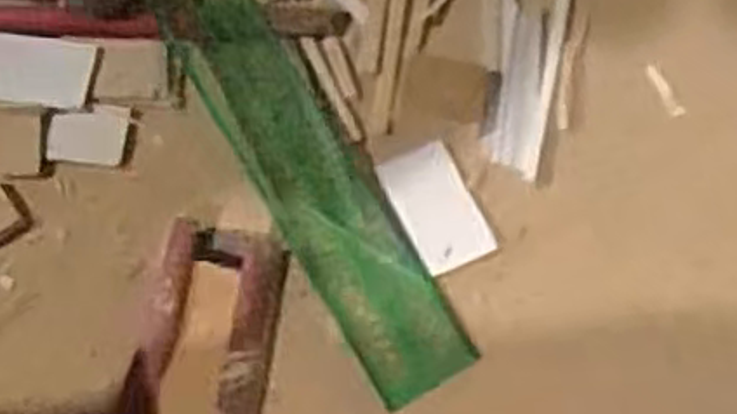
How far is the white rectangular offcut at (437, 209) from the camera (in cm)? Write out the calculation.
Endpoints: (406, 151), (468, 266)
Real size ≈ 5.7 cm
Size in pixels = √((468 - 406)² + (266 - 151)²) = 131 px
Focal length ≈ 1140 px
Depth = focal length · real size / size in pixels = 1140 · 5.7 / 131 = 49.6 cm
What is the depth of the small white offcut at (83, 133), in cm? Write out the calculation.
Endpoints: (45, 137), (129, 137)
Real size ≈ 3.7 cm
Size in pixels = 129 - 45 = 84 px
Depth = focal length · real size / size in pixels = 1140 · 3.7 / 84 = 50.2 cm
